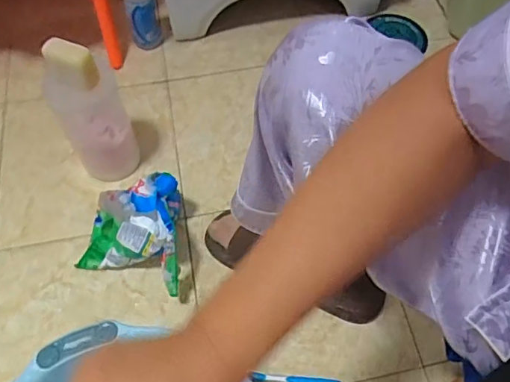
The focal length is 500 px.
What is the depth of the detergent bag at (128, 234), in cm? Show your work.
Opposite edges: (169, 173), (169, 295)
Actual size ≈ 19.0 cm
Size in pixels = 295 - 173 = 122 px
Distance from the camera = focal length · actual size / size in pixels = 500 · 19.0 / 122 = 77.9 cm
